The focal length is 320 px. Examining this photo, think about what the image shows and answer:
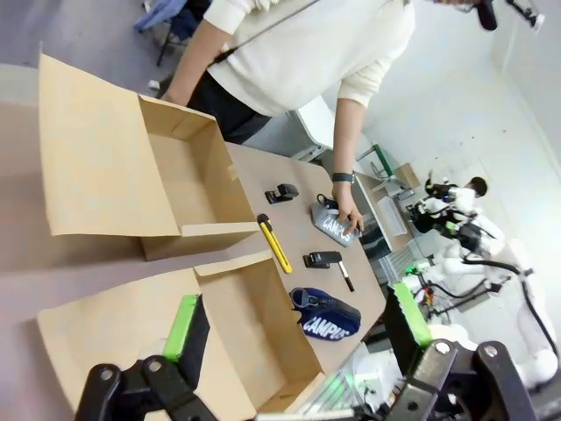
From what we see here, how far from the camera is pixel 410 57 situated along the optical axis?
2.510 meters

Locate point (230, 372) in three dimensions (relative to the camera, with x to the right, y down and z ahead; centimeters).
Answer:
(-6.1, 19.0, 35.0)

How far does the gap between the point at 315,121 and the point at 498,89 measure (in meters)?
2.715

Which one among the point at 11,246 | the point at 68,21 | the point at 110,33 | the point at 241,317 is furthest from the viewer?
the point at 110,33

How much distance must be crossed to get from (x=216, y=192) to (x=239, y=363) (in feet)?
1.023

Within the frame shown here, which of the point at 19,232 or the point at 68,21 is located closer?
the point at 19,232

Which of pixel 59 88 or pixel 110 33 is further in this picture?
pixel 110 33

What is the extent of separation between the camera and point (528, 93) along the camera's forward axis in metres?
2.452

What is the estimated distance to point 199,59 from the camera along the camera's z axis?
65.1 cm

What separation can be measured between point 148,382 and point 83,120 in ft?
1.065

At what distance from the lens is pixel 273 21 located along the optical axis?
635 mm

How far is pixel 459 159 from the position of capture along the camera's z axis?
3.003m

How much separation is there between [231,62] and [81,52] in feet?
4.751

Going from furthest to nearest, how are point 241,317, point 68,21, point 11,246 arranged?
point 68,21 > point 241,317 > point 11,246

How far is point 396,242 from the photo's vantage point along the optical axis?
2148 millimetres

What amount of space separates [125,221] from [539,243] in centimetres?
359.2

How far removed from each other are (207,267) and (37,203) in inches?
9.61

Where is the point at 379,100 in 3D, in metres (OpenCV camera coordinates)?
(1.032, -1.188, 3.046)

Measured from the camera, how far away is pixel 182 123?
55.2 centimetres

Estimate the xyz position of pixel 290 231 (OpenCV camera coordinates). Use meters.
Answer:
(0.026, 0.043, 0.802)

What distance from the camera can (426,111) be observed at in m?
3.184

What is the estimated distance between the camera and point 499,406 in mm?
62
